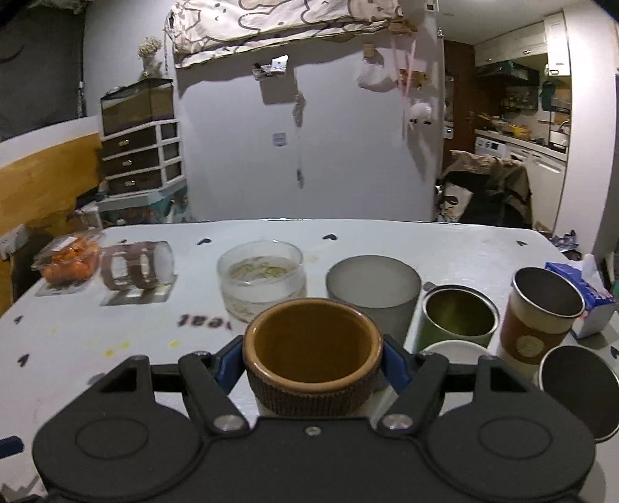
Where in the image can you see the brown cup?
(312, 348)

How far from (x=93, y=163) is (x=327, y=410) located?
1.65 metres

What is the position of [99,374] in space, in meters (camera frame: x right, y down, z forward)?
(-0.260, 0.127, 0.256)

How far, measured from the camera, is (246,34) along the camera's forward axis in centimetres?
82.4

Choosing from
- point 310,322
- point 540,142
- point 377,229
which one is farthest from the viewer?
point 540,142

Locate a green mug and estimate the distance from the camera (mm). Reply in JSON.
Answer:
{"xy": [457, 315], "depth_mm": 248}

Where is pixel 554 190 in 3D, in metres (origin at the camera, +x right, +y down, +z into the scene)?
(1.578, -0.519, 1.370)

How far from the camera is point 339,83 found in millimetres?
948

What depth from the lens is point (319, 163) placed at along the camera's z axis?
1.13 m

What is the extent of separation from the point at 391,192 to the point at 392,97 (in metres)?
0.40

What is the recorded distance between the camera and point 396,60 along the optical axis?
0.86 meters

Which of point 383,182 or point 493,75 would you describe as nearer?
point 383,182

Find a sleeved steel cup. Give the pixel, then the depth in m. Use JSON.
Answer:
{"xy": [542, 313], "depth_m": 0.180}

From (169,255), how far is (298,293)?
29.5 cm

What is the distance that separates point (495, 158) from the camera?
992mm

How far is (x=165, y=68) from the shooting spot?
93.0 cm

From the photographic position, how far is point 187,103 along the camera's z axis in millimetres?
1023

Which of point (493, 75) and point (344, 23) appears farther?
point (493, 75)

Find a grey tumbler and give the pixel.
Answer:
(373, 294)

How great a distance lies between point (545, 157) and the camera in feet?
4.69

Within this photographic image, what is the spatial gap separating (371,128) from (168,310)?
3.267 feet
